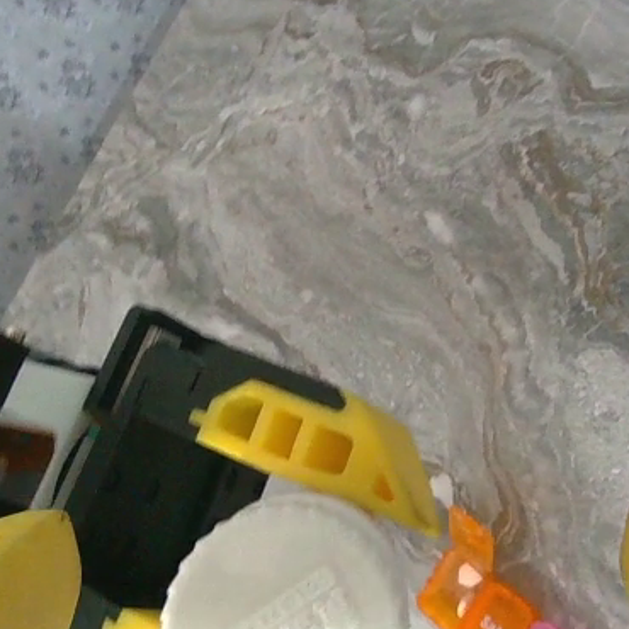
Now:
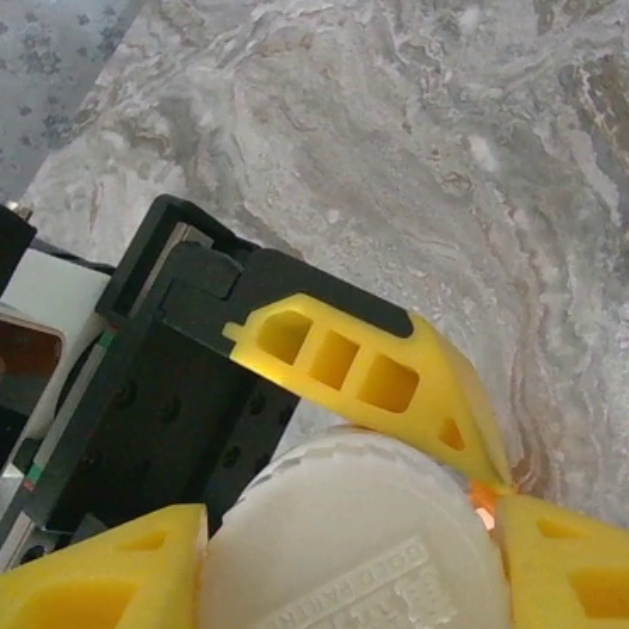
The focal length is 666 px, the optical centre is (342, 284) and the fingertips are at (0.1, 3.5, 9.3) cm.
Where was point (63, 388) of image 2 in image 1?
[59, 477]
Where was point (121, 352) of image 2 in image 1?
[106, 443]
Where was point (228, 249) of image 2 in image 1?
[194, 346]
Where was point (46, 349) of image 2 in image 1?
[41, 447]
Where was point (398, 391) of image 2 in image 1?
[336, 455]
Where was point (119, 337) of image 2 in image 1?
[104, 430]
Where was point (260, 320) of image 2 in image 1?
[220, 405]
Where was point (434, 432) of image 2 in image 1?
[368, 488]
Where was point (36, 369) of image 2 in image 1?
[32, 465]
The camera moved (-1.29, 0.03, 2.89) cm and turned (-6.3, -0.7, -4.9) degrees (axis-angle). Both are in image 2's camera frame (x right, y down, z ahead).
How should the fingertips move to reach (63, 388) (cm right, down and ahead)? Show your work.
In image 1: (59, 477)
Lens distortion: small, but there's too little parallax to triangulate reliably
Estimated depth ≈ 15.9 cm
Right of the camera = (x − centre x) × depth / focal length = (63 − 342) × 15.9 / 666 = -6.7 cm
Down from the camera = (y − centre y) × depth / focal length = (388 − 284) × 15.9 / 666 = 2.5 cm
From the fingertips = (right, down, depth) − fingertips = (-6.7, 2.5, 15.9) − (0.1, 3.5, 9.3) = (-6.8, -1.0, 6.6) cm
Between the fingers? no
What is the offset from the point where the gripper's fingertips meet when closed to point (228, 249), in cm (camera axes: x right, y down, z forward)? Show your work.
In image 1: (194, 346)
Lens distortion: small
With the camera's turn undone = (194, 346) rotated by (6.3, 0.7, 4.9) degrees = (201, 260)
Parallax in x = 201 − 228 = -27 px
Pixels from centre = 201 − 342 = -141 px
Depth = (focal length × move right − pixels from centre × move ahead) / parallax = (666 × (-1.29) − (-141) × 2.89) / (-27) = (-859.14 − (-407.49)) / (-27) = -451.65 / (-27) = 16.7 cm
Right of the camera = (x − centre x) × depth / focal length = (228 − 342) × 16.7 / 666 = -2.9 cm
Down from the camera = (y − centre y) × depth / focal length = (249 − 284) × 16.7 / 666 = -0.9 cm
From the fingertips = (right, down, depth) − fingertips = (-2.9, -0.9, 16.7) − (0.1, 3.5, 9.3) = (-3.0, -4.4, 7.4) cm
Between the fingers? no
